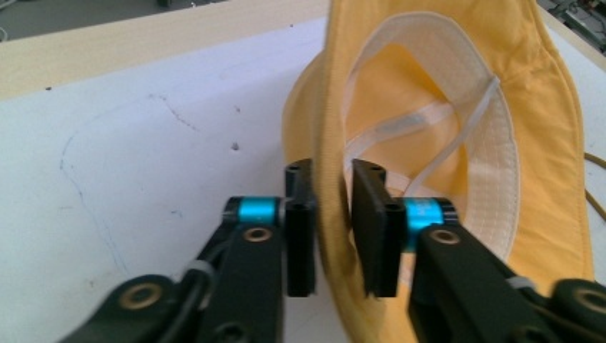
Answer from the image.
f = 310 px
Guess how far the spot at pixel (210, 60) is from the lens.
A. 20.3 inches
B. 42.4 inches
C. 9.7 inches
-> C
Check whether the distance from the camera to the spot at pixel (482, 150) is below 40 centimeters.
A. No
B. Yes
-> B
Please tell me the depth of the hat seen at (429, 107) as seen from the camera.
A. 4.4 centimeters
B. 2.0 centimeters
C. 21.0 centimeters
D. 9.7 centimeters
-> C
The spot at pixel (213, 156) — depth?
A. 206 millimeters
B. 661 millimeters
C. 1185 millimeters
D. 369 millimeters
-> A
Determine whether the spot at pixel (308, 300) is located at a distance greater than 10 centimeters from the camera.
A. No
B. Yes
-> B
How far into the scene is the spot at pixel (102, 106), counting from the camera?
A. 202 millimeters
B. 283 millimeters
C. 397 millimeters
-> A
